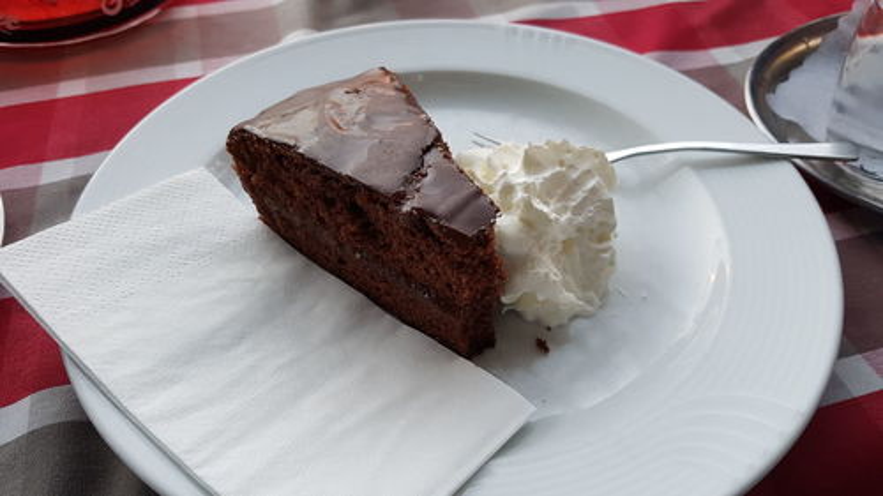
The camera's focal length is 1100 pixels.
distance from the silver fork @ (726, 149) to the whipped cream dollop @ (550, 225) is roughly 0.080 m
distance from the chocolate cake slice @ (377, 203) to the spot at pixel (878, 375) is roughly 0.169 m
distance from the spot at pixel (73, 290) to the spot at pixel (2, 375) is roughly 0.035 m
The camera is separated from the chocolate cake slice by 0.362 m.
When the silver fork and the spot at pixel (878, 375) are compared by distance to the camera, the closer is the spot at pixel (878, 375).
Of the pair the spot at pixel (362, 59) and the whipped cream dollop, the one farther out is the spot at pixel (362, 59).
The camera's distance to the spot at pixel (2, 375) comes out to 0.359 m.
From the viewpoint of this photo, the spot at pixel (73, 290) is 0.363 m away.
